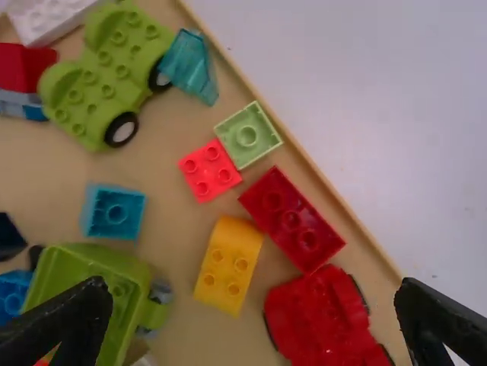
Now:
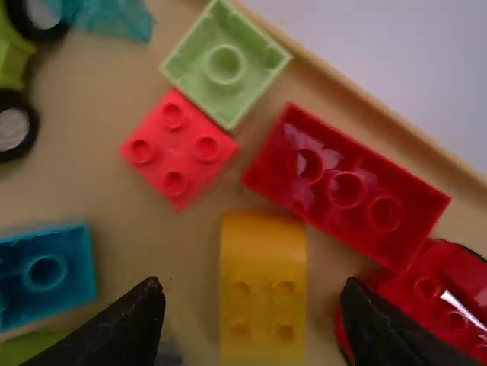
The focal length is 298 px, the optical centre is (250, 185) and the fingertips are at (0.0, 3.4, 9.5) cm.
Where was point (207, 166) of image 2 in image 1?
[222, 185]
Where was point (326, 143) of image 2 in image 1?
[288, 193]
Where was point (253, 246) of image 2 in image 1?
[232, 235]
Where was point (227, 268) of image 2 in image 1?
[213, 242]
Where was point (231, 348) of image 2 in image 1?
[201, 289]
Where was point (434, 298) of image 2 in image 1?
[322, 296]
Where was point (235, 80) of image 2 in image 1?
[250, 145]
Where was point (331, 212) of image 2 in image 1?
[280, 231]
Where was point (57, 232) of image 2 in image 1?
[131, 194]
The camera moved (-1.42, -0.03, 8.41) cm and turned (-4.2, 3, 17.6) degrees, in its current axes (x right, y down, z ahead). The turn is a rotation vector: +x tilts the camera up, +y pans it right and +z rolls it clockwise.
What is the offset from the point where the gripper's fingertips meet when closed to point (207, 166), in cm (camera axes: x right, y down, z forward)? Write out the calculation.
Same point in image 1: (222, 185)
Lens distortion: small
Corrected for the turn = (222, 185) rotated by (4.2, -3, -17.6) degrees = (204, 174)
Shift in y = 174 - 166 = 8 px, too small to triangulate
Estimated depth ≈ 10.5 cm
Right of the camera = (x - centre x) * depth / focal length = (207 - 250) * 10.5 / 298 = -1.5 cm
Down from the camera = (y - centre y) * depth / focal length = (166 - 185) * 10.5 / 298 = -0.7 cm
Offset = (right, down, depth) - fingertips = (-1.5, -0.7, 10.5) - (0.0, 3.4, 9.5) = (-1.5, -4.1, 1.0) cm
Between the fingers? no
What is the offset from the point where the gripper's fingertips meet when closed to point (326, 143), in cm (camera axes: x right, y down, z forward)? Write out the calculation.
Same point in image 1: (288, 193)
Lens distortion: small
Corrected for the turn = (288, 193) rotated by (4.2, -3, -17.6) degrees = (270, 162)
Shift in x = 270 - 326 = -56 px
Pixels from centre = 270 - 250 = 20 px
Depth = (focal length * move right - pixels from centre * move ahead) / shift = (298 * (-1.42) - 20 * 8.41) / (-56) = (-423.16 - 168.2) / (-56) = -591.36 / (-56) = 10.6 cm
Right of the camera = (x - centre x) * depth / focal length = (326 - 250) * 10.6 / 298 = 2.7 cm
Down from the camera = (y - centre y) * depth / focal length = (143 - 185) * 10.6 / 298 = -1.5 cm
Offset = (right, down, depth) - fingertips = (2.7, -1.5, 10.6) - (0.0, 3.4, 9.5) = (2.7, -4.9, 1.1) cm
Between the fingers? no
